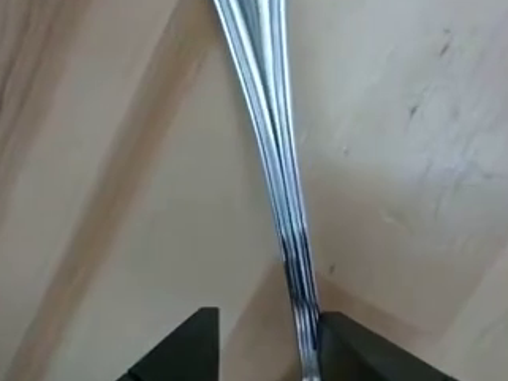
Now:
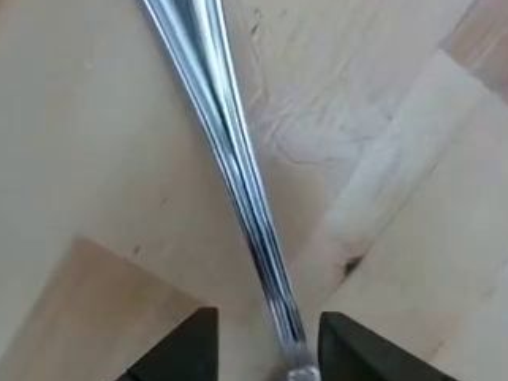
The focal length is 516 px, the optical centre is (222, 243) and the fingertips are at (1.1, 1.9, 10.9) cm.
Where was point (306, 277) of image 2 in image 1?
[501, 289]
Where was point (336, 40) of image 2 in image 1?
out of view
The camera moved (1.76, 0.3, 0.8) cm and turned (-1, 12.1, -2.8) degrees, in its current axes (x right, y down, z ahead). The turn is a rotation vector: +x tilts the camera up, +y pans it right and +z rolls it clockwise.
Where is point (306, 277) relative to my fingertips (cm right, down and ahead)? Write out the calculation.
Same point in image 1: (501, 289)
Lens distortion: small
Without the rotation = (501, 289) rotated by (1, -12.1, 2.8) degrees = (371, 286)
Shift in x = 371 - 306 = 65 px
Pixels from centre = 371 - 222 = 149 px
Depth = (focal length * move right - pixels from centre * move ahead) / shift = (516 * 1.76 - 149 * 0.8) / 65 = (908.16 - 119.2) / 65 = 788.96 / 65 = 12.1 cm
Right of the camera = (x - centre x) * depth / focal length = (306 - 222) * 12.1 / 516 = 2.0 cm
Down from the camera = (y - centre y) * depth / focal length = (277 - 243) * 12.1 / 516 = 0.8 cm
Offset = (right, down, depth) - fingertips = (2.0, 0.8, 12.1) - (1.1, 1.9, 10.9) = (0.9, -1.1, 1.2) cm
Between the fingers? maybe
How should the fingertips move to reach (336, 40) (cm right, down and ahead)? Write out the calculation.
Same point in image 1: out of view, so can't triangulate
Estimated depth ~ 10.3 cm
Right of the camera = (x - centre x) * depth / focal length = (336 - 222) * 10.3 / 516 = 2.3 cm
Down from the camera = (y - centre y) * depth / focal length = (40 - 243) * 10.3 / 516 = -4.1 cm
Offset = (right, down, depth) - fingertips = (2.3, -4.1, 10.3) - (1.1, 1.9, 10.9) = (1.2, -6.0, -0.6) cm
Between the fingers? no
